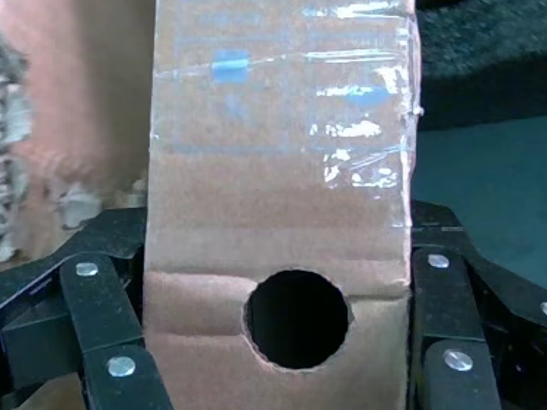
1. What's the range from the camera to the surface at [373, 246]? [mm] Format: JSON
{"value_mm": 118}
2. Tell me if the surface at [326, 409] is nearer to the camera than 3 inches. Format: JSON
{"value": false}
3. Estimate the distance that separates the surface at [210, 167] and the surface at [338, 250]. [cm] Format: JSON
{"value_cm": 3}
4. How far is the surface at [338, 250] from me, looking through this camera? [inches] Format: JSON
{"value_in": 5}
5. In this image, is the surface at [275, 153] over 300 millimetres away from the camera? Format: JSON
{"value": false}
